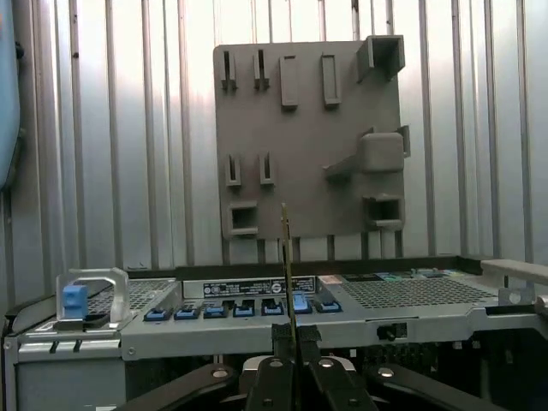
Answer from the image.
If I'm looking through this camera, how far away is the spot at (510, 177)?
Around 15.6 inches.

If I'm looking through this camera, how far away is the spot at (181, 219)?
Around 14.9 inches.

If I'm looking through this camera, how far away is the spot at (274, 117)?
Around 14.8 inches.

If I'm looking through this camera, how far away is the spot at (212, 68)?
Around 14.9 inches.

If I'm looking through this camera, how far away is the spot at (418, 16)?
Around 15.4 inches.

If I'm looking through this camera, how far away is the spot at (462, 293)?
Around 10.8 inches.

